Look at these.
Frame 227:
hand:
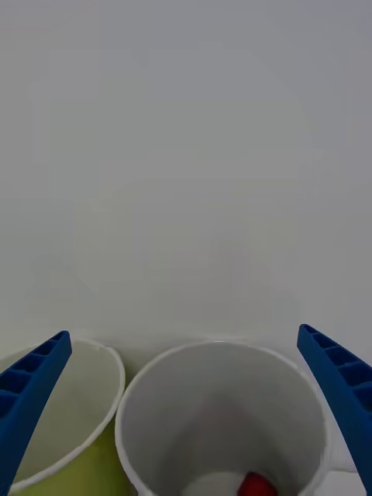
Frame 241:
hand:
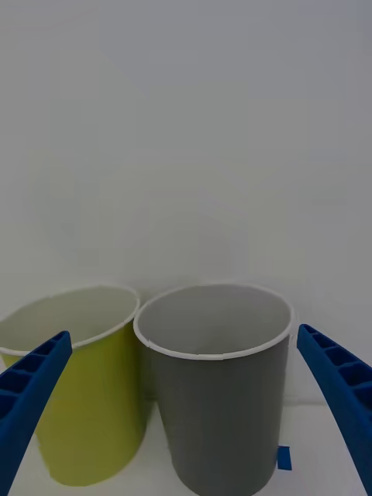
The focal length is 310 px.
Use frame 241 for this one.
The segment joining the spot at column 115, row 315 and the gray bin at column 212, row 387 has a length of 24 cm.
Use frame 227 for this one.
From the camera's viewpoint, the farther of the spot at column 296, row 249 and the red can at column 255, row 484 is the red can at column 255, row 484.
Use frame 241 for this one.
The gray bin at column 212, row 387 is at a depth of 32 cm.
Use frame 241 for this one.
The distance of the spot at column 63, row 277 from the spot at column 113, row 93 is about 32 cm.
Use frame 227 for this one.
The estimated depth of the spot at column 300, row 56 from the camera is 29 cm.
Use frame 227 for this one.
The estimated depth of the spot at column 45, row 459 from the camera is 42 cm.
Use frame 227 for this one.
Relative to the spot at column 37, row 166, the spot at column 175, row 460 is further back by 5 cm.
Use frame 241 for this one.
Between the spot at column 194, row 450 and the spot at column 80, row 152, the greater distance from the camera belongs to the spot at column 80, row 152.
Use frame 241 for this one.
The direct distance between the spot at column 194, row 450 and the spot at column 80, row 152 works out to 45 cm.
